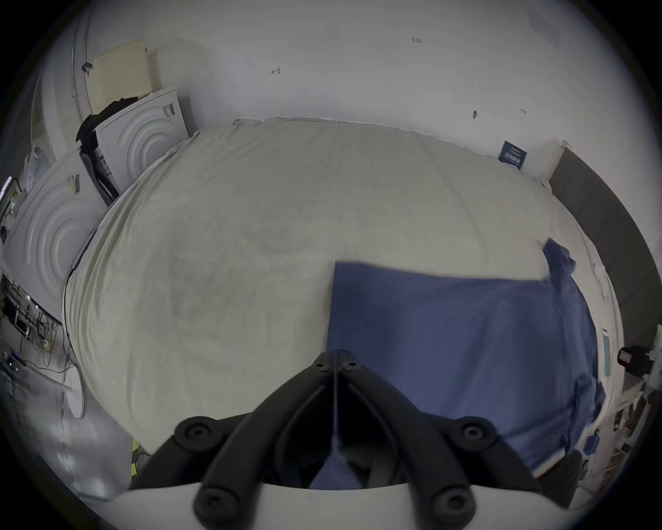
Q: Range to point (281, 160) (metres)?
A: I'd estimate 0.436 metres.
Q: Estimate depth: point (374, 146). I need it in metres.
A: Looks like 0.505 metres.
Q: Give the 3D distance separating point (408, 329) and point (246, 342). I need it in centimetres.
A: Around 18.4 centimetres.
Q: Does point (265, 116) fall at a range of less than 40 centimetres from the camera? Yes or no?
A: no
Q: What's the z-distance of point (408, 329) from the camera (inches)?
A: 8.0 inches or so.
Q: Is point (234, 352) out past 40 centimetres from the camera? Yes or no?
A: no
